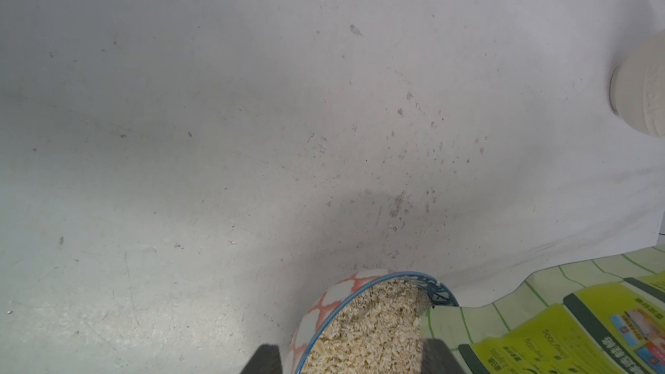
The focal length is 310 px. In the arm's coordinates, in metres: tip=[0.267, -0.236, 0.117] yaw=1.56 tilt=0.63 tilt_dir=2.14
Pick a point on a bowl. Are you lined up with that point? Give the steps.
Bowl: at (642, 79)
Spot straight below the gripper: (248, 250)
Offset right in the image ≈ 0.391 m
Offset up in the image ≈ 0.111 m
Image right, in the arm's axes = (cos(yaw), sin(yaw)) = (cos(1.56), sin(1.56)) = (0.011, 1.000)
Image up, in the arm's axes = (-sin(yaw), cos(yaw)) = (-1.000, 0.011)
Move = offset right × image right + offset up × image up = 0.391 × (0.011, 1.000) + 0.111 × (-1.000, 0.011) = (-0.107, 0.392) m
Goal = tip + move = (0.267, -0.236) + (-0.107, 0.392) = (0.160, 0.156) m
Distance to move = √((-0.107)² + 0.392²) = 0.406 m
Lined up (within 0.02 m)? 0.406 ≥ 0.02, so no
